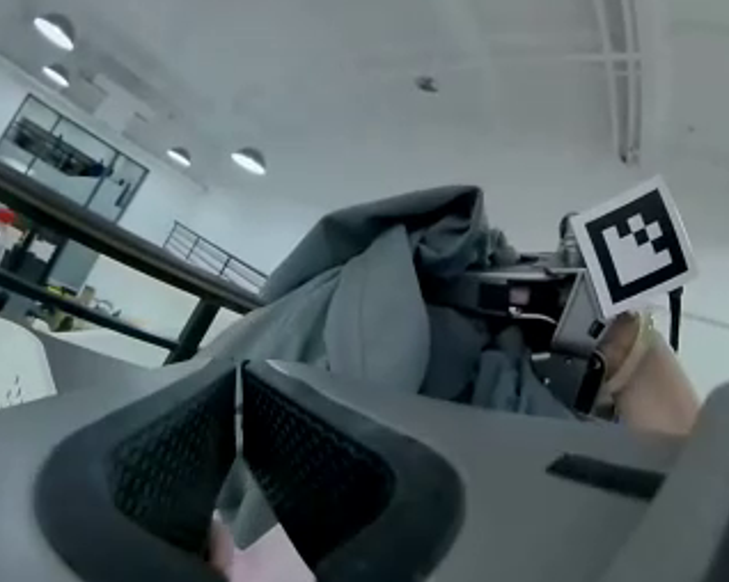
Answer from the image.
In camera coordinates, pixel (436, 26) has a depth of 264cm.
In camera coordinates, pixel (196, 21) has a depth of 296cm.
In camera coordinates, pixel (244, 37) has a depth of 318cm.
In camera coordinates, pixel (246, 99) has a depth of 440cm.
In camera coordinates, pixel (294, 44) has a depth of 319cm.
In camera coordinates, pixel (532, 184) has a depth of 384cm.
